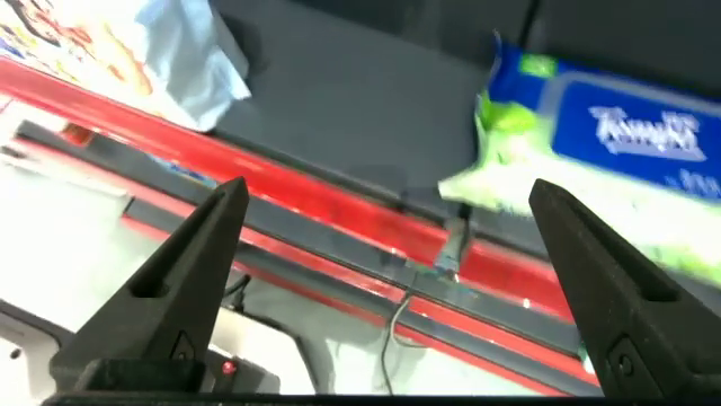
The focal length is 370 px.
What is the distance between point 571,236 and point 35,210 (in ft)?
5.788

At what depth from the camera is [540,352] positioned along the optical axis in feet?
2.037

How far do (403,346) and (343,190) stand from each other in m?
0.940

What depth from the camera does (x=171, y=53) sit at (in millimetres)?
230

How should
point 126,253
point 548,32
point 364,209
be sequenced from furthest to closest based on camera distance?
point 126,253
point 548,32
point 364,209

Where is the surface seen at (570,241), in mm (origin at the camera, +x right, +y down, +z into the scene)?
(58, 11, 102)

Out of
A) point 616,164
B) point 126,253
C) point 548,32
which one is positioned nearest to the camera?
point 616,164

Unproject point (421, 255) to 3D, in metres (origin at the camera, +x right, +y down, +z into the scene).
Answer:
(0.047, 0.040, 0.282)

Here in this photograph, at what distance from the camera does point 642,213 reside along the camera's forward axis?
21.3cm

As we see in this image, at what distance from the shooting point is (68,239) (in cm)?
132.3

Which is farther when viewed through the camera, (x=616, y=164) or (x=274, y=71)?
(x=274, y=71)

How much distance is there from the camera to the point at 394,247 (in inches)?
11.34

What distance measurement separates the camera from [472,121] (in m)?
0.285

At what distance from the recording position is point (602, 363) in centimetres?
8.7

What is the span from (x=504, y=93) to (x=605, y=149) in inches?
2.85

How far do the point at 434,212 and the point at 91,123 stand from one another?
30.6 centimetres

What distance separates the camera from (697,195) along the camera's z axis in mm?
208

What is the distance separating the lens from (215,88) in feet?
0.913

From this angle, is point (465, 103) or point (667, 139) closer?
point (667, 139)

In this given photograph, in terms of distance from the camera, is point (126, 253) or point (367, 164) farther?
point (126, 253)

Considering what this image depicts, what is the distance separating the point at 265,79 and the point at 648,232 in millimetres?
286

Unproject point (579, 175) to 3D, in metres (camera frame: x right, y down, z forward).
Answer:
(0.129, -0.016, 0.218)

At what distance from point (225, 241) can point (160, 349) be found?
3.9 cm
